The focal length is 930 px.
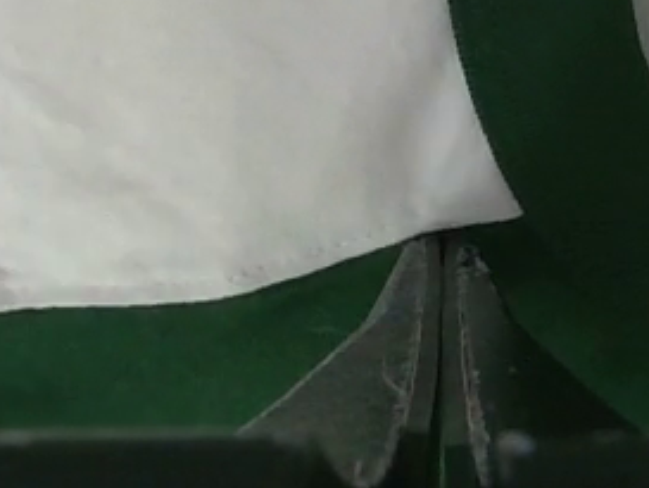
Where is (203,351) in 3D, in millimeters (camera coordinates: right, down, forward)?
(-21, 19, 175)

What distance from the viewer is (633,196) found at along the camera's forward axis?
0.13 m

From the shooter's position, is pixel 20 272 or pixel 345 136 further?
pixel 20 272

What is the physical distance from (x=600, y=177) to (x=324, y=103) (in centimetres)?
4.3

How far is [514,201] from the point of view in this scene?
0.14m

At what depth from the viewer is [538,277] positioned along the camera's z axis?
146 millimetres

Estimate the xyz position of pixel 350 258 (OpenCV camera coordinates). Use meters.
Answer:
(0.005, 0.002, 0.156)

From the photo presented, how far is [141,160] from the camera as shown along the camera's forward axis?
0.518 ft

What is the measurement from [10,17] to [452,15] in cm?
7.3

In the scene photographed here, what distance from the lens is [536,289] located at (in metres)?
0.15

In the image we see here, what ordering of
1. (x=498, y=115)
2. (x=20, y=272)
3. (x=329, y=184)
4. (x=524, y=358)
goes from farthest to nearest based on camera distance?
(x=20, y=272) > (x=329, y=184) > (x=498, y=115) > (x=524, y=358)

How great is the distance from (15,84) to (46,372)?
0.06 metres

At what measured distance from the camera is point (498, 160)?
0.13 meters

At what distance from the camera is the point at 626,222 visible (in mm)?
134

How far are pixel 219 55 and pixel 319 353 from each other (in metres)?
0.06

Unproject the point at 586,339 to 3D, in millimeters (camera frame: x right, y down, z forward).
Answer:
(42, 15, 148)

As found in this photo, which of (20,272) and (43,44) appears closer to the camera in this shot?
(43,44)

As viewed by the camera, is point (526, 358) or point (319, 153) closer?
point (526, 358)

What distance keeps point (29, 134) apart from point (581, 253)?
0.304 feet

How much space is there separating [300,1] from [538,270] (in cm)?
5.5

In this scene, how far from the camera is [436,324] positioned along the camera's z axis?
11.1 cm

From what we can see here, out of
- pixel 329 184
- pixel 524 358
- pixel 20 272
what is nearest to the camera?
pixel 524 358

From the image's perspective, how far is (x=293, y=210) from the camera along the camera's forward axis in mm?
154
